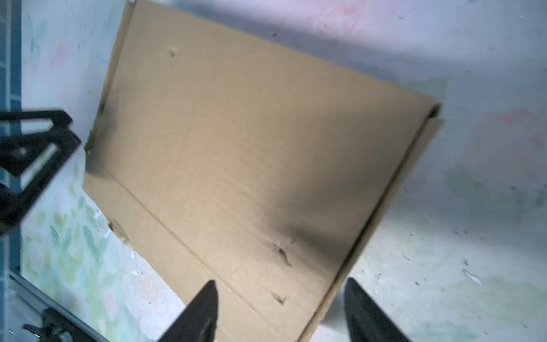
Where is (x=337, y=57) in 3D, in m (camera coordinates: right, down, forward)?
(0.051, -0.098, 0.166)

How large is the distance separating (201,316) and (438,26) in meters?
0.220

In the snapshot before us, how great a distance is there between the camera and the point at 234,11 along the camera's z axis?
205mm

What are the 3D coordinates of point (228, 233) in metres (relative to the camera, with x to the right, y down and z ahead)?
(-0.037, 0.038, 0.143)

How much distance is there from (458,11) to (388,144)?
0.384ft

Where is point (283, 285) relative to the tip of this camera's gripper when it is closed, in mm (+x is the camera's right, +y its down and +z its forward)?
(4, 15, 33)

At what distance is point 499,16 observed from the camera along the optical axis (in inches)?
4.97

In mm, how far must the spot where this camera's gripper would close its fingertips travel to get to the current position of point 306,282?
35

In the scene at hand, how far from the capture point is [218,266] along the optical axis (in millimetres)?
147

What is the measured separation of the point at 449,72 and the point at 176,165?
0.218 metres

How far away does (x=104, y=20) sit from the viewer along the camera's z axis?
296 mm

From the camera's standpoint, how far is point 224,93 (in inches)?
5.65

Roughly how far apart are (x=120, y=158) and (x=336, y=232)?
215mm

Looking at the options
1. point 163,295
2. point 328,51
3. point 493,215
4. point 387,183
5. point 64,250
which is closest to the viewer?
point 387,183

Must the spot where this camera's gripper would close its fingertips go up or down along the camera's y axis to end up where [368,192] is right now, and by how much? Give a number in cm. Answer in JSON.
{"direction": "up", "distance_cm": 4.3}

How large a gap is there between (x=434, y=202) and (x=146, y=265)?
1.110ft

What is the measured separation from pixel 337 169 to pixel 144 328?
0.344 m

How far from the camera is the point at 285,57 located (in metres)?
0.126

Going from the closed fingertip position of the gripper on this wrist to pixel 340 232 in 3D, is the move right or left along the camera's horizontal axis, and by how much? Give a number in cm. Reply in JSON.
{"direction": "right", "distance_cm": 3.8}

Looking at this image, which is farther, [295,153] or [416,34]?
[416,34]

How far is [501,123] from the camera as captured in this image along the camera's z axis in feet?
0.416

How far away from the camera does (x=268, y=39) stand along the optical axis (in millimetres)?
190

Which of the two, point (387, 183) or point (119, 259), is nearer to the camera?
point (387, 183)

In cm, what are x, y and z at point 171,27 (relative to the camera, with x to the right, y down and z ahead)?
(-9.1, -12.1, 16.4)

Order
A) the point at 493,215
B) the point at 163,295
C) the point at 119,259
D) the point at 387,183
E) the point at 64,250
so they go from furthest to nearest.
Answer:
the point at 64,250
the point at 119,259
the point at 163,295
the point at 493,215
the point at 387,183

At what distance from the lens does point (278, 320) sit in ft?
0.421

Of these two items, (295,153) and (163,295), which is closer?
(295,153)
